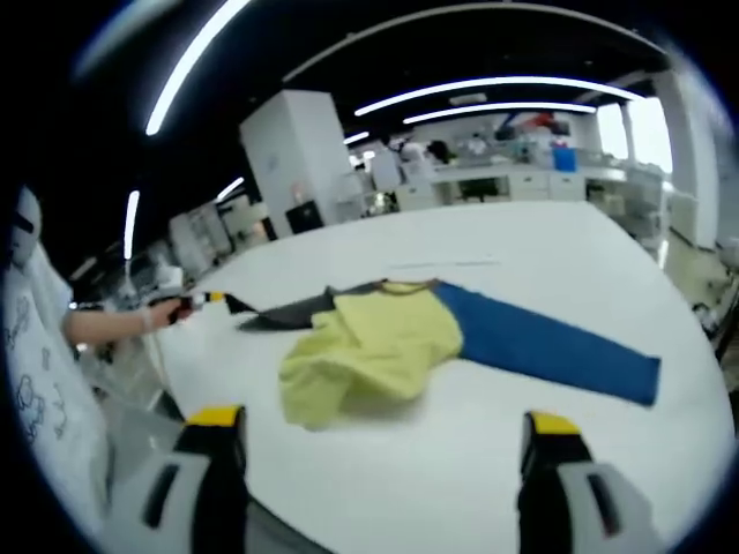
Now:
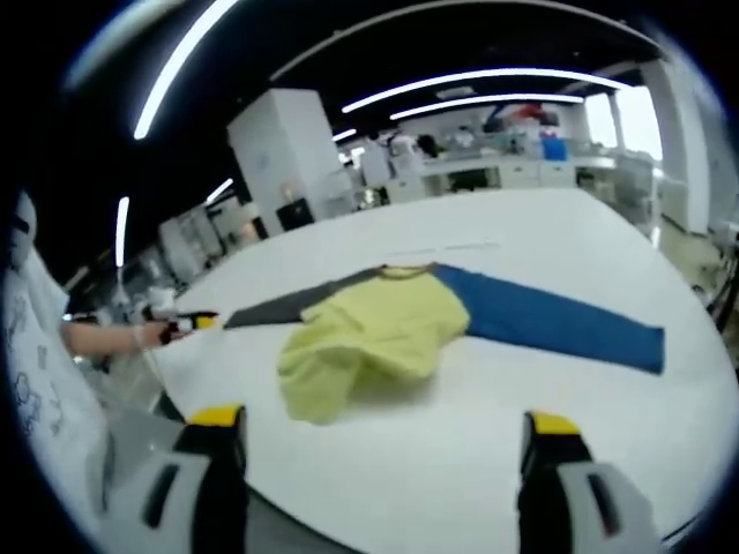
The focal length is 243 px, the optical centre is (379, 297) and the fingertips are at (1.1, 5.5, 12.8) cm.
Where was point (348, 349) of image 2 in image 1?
[338, 365]
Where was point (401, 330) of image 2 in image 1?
[395, 348]
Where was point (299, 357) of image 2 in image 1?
[297, 365]
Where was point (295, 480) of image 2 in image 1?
[287, 481]
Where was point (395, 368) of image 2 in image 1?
[382, 388]
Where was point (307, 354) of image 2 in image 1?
[304, 365]
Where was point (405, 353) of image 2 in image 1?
[393, 373]
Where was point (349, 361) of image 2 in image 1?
[338, 377]
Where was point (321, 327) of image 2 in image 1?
[326, 336]
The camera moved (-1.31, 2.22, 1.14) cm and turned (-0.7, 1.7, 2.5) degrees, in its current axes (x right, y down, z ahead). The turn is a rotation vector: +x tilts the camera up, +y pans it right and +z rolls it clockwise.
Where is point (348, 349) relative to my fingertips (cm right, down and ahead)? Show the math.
In image 1: (338, 365)
Lens distortion: too large to triangulate
Estimated depth ~ 25.7 cm
Right of the camera ~ -3.4 cm
Down from the camera ~ 5.6 cm
Offset = (right, down, depth) - fingertips = (-3.4, 5.6, 25.7) - (1.1, 5.5, 12.8) = (-4.5, 0.1, 12.9) cm
Between the fingers? no
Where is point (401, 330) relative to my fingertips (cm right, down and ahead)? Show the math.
In image 1: (395, 348)
Lens distortion: too large to triangulate
Estimated depth ~ 34.5 cm
Right of the camera = (x - centre x) * depth / focal length = (401 - 379) * 34.5 / 243 = 3.1 cm
Down from the camera = (y - centre y) * depth / focal length = (330 - 297) * 34.5 / 243 = 4.7 cm
Offset = (right, down, depth) - fingertips = (3.1, 4.7, 34.5) - (1.1, 5.5, 12.8) = (2.0, -0.8, 21.7) cm
Between the fingers? no
